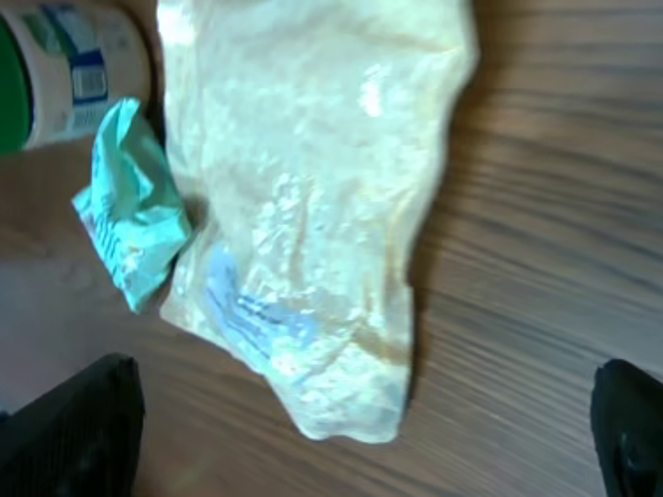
If the gripper travels 7.8 cm the way it's pointing, do its fingertips pass the point level with the teal pack? No
To reach the teal pack, which vertical direction in the picture must the jar travel? Down
Gripper needs to line up with the teal pack. Right or left? Left
Direction check: does moving the teal pack to the jar mean going left or right in the image? Left
Would the fingertips undershoot the jar if the gripper advanced 8 cm? Yes
